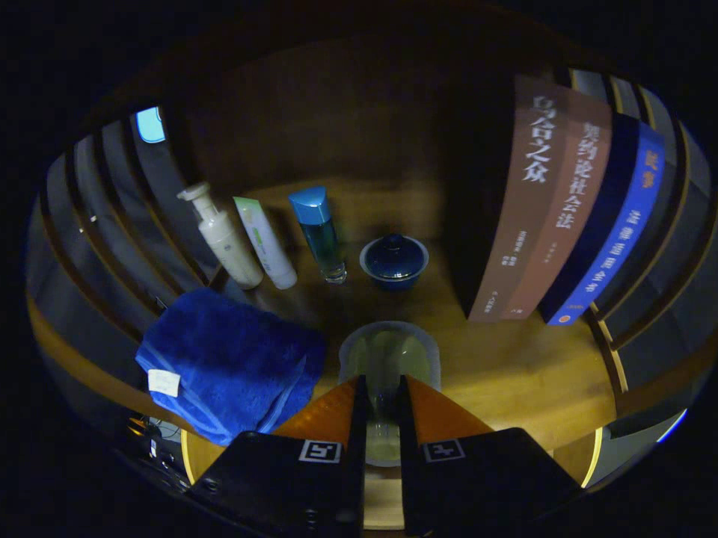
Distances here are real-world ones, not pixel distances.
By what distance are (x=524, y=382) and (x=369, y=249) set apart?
0.232 metres

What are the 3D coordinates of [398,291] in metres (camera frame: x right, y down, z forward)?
(0.045, 0.030, 0.281)

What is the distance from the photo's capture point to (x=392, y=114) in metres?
0.216

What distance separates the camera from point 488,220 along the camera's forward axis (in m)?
0.163

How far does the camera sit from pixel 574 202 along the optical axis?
0.360ft

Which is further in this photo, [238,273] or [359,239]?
[359,239]

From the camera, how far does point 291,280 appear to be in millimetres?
314

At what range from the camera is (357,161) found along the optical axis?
268 mm

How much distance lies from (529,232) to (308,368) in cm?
22.3

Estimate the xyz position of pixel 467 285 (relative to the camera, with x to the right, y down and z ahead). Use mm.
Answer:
(115, 19, 243)

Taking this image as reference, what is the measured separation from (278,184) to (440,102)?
233 mm

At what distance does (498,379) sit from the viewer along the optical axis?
0.179 metres

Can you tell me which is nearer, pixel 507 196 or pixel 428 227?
pixel 507 196

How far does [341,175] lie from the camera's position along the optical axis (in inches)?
11.22

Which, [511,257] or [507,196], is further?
[511,257]

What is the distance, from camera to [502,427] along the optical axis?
5.54 inches

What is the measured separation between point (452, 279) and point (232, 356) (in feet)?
0.843
